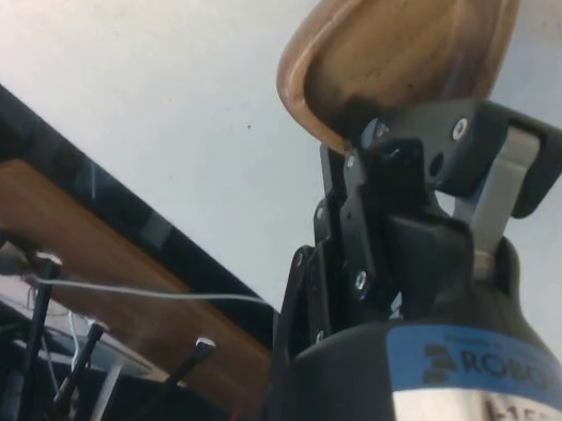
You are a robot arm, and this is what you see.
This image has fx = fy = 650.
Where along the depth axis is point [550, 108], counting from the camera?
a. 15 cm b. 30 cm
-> b
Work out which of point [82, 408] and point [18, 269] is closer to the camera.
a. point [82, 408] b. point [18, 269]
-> b
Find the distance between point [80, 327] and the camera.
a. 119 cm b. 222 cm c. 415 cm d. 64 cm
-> a
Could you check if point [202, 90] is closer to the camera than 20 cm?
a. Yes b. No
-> b
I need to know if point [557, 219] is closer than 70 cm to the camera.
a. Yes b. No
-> a
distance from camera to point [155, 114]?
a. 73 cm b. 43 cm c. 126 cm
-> b
